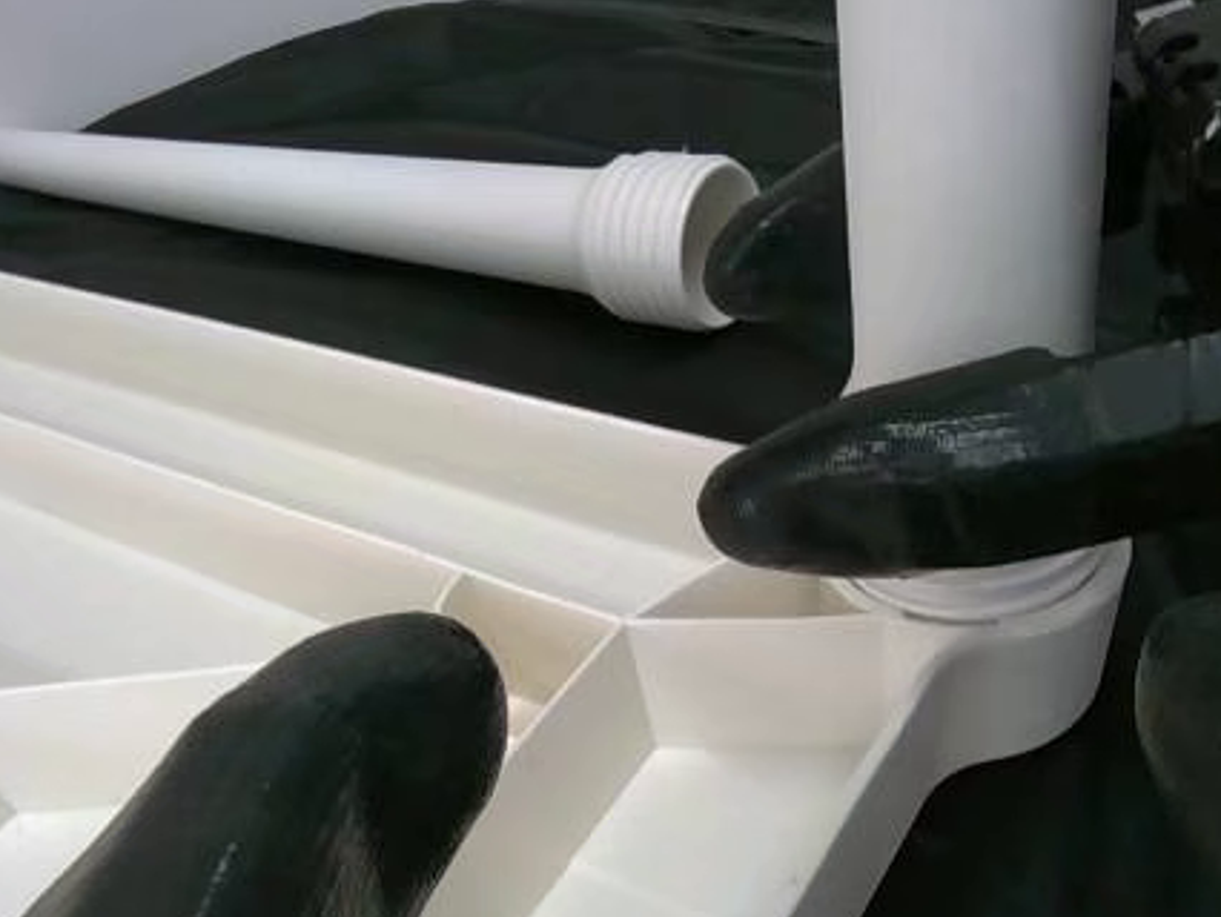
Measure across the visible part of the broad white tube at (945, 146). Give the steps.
Actual size ≈ 3.1 cm
Opposite edges: (846, 146), (1104, 146)
Size in pixels = 1104 - 846 = 258 px
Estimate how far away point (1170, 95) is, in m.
0.142
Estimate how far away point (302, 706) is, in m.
0.075
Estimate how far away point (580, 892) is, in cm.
18.4
